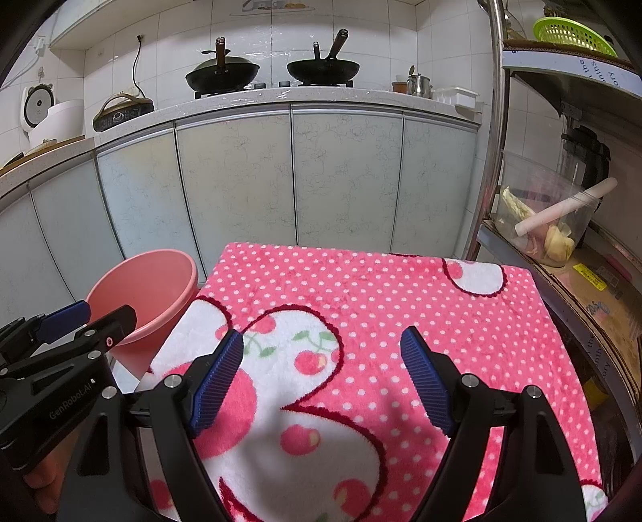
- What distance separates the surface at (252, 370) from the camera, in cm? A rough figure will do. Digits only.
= 22
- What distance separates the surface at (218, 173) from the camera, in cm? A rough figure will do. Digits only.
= 75
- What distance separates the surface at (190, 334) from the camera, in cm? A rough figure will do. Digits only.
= 24
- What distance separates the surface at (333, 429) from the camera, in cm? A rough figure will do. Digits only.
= 17
